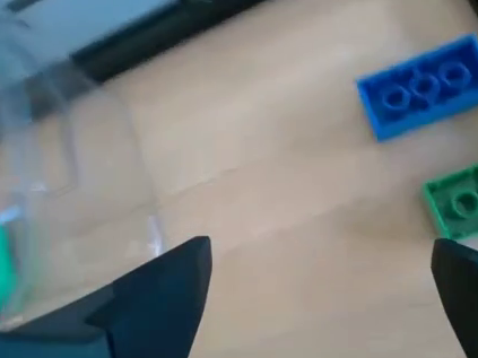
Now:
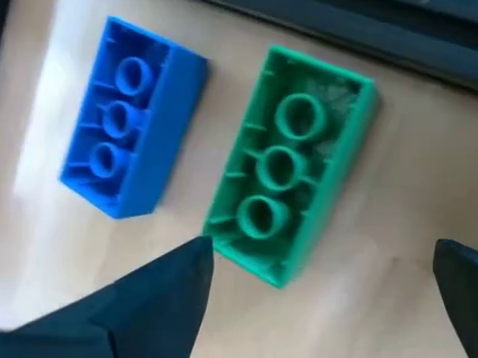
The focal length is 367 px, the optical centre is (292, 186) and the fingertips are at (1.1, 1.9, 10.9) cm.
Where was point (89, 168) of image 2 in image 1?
[378, 94]
